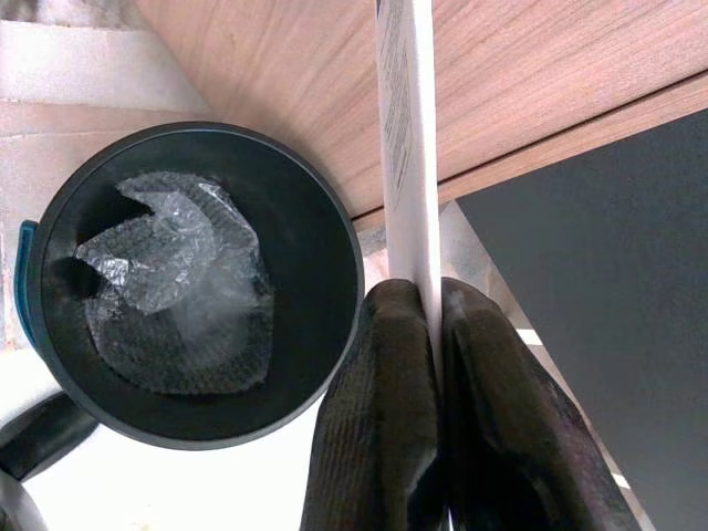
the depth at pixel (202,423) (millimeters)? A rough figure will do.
Roughly 426 mm.
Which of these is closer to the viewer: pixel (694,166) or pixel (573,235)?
The nearer one is pixel (694,166).
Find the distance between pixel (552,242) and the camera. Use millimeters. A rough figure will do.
The camera is 535 mm from pixel (552,242).
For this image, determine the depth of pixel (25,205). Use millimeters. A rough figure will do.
Its depth is about 567 mm.
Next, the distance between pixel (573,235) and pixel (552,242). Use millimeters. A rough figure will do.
Around 33 mm, point to point.
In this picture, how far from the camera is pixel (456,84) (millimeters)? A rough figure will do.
Around 301 mm.
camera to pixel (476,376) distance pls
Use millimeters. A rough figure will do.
That's 63 mm.
